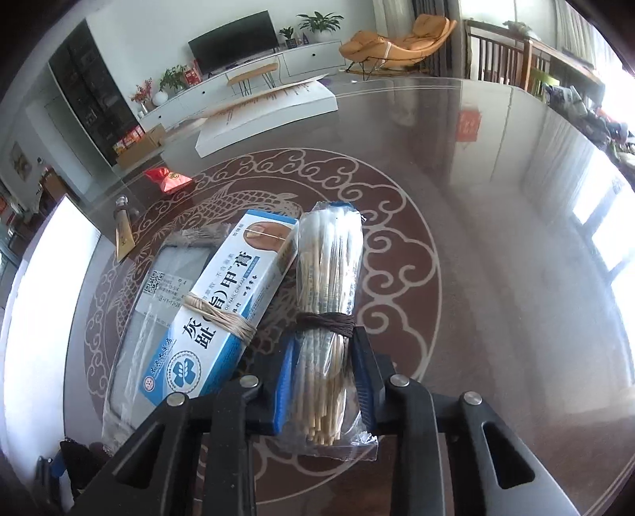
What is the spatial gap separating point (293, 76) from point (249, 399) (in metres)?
2.767

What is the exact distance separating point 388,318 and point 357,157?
157 millimetres

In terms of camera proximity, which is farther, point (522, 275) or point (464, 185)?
point (464, 185)

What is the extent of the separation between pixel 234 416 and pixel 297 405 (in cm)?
4.4

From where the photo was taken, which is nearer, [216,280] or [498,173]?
[216,280]

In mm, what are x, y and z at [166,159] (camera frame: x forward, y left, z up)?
(344, 283, 207)

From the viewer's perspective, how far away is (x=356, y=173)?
0.199m

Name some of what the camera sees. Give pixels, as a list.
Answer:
- glass-topped table (496, 278)
- clear packet (166, 285)

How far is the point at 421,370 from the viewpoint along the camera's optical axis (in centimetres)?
11.2

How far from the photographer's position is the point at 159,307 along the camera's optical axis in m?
0.153

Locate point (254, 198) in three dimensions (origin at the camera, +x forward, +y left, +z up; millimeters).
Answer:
(209, 60, 68)

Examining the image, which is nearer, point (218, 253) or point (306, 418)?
point (306, 418)

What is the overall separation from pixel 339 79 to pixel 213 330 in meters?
2.372

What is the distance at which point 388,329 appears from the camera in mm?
128

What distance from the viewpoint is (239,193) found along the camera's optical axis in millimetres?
218

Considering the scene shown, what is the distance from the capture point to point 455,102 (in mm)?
258

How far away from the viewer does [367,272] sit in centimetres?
14.8

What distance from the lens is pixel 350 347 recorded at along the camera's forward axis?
0.105m
